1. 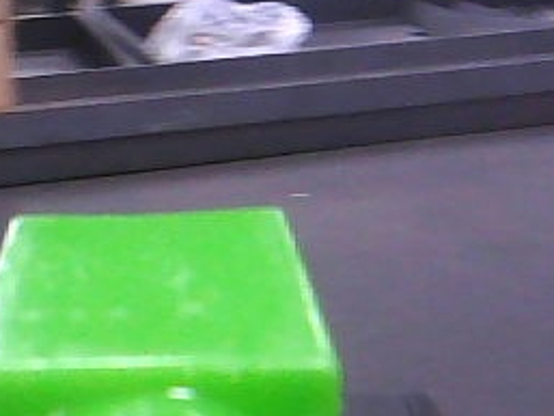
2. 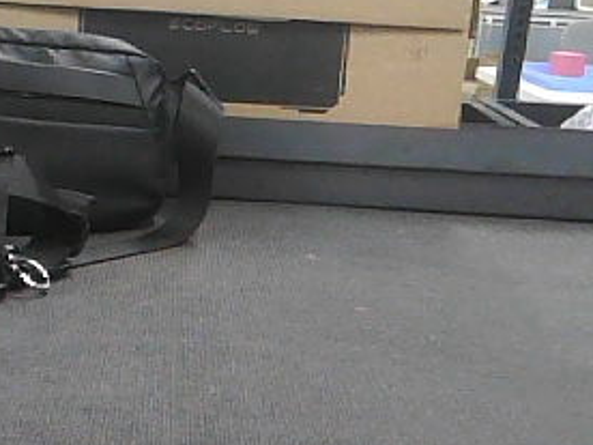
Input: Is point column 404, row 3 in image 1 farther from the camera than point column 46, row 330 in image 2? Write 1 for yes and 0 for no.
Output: 1
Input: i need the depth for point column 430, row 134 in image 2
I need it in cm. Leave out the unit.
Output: 94.4
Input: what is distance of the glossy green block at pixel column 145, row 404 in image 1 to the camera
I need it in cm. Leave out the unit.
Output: 8.6
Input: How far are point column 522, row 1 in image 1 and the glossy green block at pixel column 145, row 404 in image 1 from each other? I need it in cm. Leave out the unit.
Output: 209.3
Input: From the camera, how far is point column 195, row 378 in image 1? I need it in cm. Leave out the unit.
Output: 8.8
